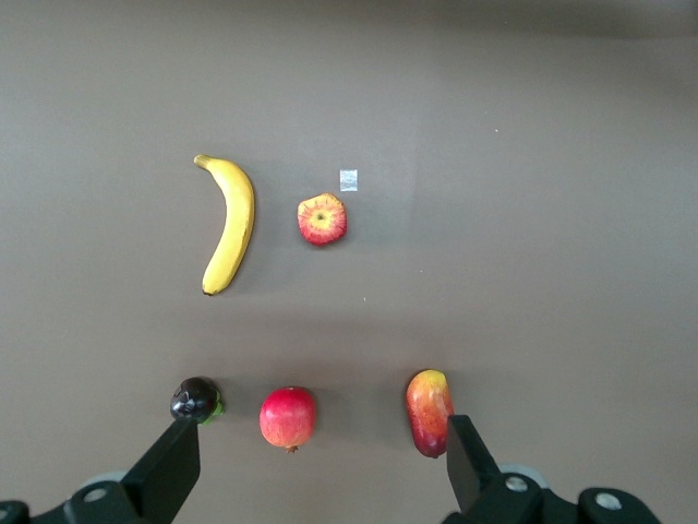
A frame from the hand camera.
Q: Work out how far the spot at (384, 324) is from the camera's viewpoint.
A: Seen from the camera, the spot at (384, 324) lies at a depth of 60.7 cm.
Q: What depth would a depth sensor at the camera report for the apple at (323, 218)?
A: The apple at (323, 218) is at a depth of 53.5 cm.
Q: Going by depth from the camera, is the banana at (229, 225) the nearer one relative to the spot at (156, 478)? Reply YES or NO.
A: NO
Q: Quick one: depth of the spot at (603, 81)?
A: The range from the camera to the spot at (603, 81) is 57.6 cm.
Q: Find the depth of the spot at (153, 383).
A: The z-distance from the camera to the spot at (153, 383) is 61.4 cm.
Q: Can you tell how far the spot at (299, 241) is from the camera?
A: From the lens, the spot at (299, 241) is about 59.7 cm away.
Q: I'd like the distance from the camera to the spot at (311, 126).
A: In this image, the depth of the spot at (311, 126) is roughly 58.2 cm.
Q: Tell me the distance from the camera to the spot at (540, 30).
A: In this image, the depth of the spot at (540, 30) is roughly 57.0 cm.
